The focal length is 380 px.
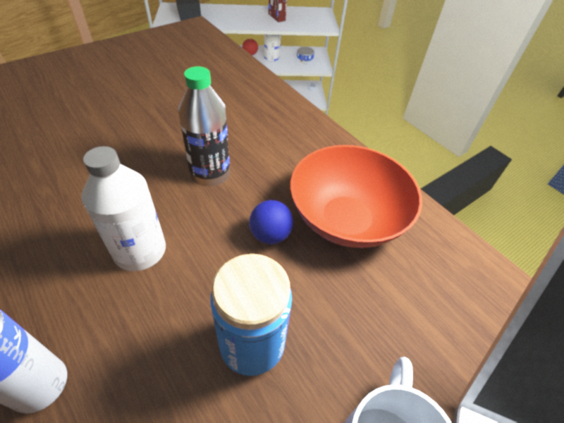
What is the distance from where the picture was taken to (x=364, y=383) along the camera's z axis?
0.394 m

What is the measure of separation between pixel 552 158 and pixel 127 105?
2.284m

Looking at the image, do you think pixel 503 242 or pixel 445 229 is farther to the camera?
pixel 503 242

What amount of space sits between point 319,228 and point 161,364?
227 mm

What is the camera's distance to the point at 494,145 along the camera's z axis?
2143 millimetres

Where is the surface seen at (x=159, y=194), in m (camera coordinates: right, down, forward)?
(-0.178, -0.025, 0.546)

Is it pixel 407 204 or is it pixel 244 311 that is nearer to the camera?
pixel 244 311

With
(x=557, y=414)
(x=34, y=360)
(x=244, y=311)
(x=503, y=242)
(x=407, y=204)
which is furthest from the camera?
(x=503, y=242)

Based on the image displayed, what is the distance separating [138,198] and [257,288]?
0.170m

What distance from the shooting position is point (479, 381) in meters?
0.358

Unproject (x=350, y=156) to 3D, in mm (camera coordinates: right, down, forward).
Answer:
(100, -80, 554)

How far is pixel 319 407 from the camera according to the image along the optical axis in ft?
1.237

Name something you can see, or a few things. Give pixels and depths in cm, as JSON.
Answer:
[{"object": "bowl", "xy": [355, 196], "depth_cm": 55.7}, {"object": "bottle", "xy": [204, 130], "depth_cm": 48.1}, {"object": "jar", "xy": [251, 313], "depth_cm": 29.8}, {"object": "mug", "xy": [398, 402], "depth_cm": 34.7}]

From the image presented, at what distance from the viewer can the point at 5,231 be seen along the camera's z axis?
491 millimetres

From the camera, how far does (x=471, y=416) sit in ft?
1.207

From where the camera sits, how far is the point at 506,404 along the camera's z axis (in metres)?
0.356

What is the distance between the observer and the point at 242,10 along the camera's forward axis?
1.730m

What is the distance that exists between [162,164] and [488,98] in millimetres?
1734
